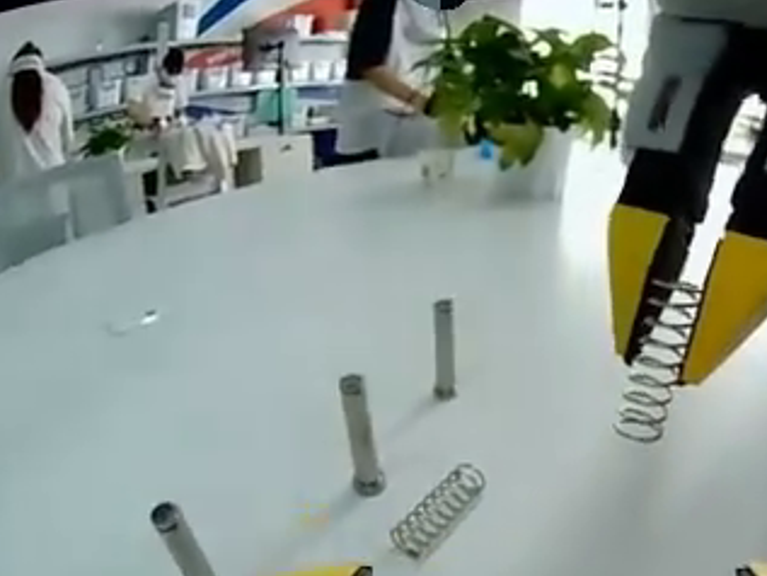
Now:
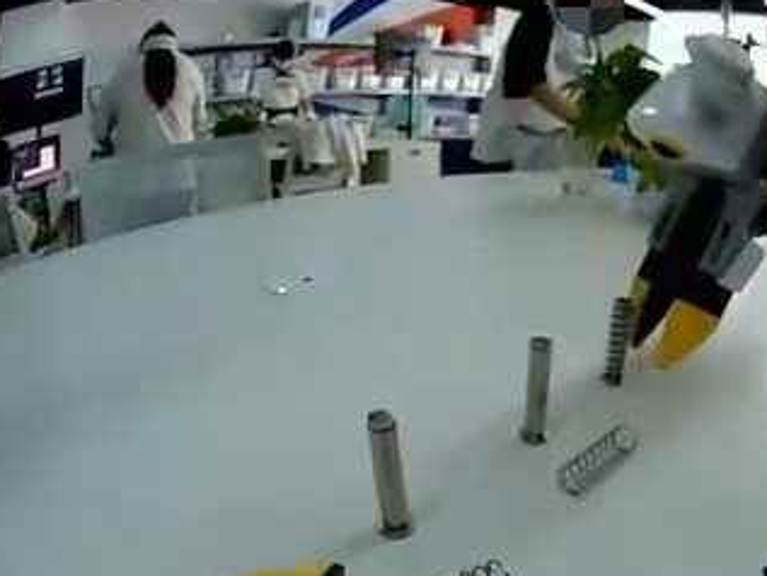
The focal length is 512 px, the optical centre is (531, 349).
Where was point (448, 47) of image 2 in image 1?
[318, 35]
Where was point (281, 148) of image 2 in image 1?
[153, 159]
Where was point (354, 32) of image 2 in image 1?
[223, 29]
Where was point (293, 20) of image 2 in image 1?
[163, 23]
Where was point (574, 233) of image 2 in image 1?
[439, 219]
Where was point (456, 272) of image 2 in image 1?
[308, 279]
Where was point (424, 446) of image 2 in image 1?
[261, 504]
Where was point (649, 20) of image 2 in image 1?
out of view
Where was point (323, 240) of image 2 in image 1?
[177, 259]
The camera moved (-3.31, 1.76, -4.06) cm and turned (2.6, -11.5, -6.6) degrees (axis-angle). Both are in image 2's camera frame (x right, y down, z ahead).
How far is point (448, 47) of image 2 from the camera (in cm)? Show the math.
Match in image 1: (318, 35)
Lens distortion: too large to triangulate
Estimated depth ≈ 414.7 cm
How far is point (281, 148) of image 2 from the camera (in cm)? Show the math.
Match in image 1: (153, 159)
Lens distortion: too large to triangulate
Estimated depth ≈ 227.9 cm
